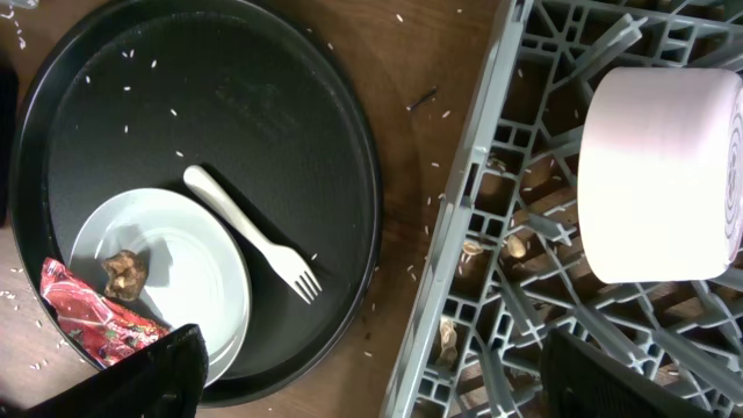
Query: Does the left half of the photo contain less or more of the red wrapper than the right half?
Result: more
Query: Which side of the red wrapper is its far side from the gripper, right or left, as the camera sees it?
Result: left
